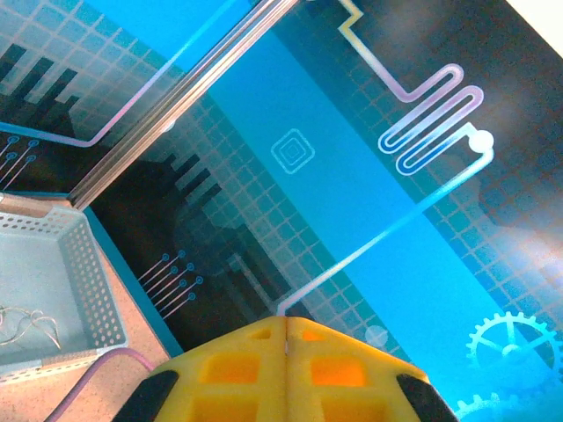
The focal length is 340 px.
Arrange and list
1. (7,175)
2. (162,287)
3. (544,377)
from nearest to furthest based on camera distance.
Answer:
1. (544,377)
2. (7,175)
3. (162,287)

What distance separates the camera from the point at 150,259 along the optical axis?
2.661 feet

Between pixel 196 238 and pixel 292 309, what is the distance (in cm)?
26.6

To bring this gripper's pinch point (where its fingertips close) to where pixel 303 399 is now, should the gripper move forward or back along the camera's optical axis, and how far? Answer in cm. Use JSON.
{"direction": "back", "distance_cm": 3.7}

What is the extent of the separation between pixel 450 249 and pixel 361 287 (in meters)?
0.182

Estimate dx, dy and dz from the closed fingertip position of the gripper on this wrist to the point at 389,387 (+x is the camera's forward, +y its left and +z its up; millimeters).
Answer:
(-34, -17, 4)

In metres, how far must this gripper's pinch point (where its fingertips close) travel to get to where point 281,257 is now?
0.634

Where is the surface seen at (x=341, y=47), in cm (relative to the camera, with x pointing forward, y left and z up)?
(67.4, -11.9, 32.4)

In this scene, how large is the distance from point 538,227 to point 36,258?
2.954 feet

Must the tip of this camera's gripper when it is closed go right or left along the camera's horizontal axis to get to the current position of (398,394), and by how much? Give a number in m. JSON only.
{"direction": "right", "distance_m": 0.018}

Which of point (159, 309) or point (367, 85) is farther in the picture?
point (159, 309)

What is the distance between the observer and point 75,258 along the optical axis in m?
0.655

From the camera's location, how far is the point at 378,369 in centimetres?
6.5

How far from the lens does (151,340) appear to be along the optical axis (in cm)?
72.0

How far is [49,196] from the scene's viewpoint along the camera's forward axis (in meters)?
0.773

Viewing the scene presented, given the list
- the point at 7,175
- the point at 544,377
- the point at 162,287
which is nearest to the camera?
the point at 544,377

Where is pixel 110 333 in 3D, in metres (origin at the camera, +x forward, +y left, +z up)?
(0.580, 0.292, -0.210)

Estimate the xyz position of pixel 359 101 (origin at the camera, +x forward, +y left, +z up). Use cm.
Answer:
(66.9, -15.2, 21.3)

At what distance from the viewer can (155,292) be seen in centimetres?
80.8

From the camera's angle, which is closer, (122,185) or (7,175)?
(7,175)

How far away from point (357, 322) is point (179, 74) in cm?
63.2

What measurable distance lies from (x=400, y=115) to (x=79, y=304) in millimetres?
694

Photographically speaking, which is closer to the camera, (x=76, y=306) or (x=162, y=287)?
(x=76, y=306)

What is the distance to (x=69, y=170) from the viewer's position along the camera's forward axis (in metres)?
0.760

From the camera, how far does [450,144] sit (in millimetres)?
625

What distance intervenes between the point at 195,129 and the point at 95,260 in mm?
343

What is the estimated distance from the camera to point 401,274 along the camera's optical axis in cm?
65.9
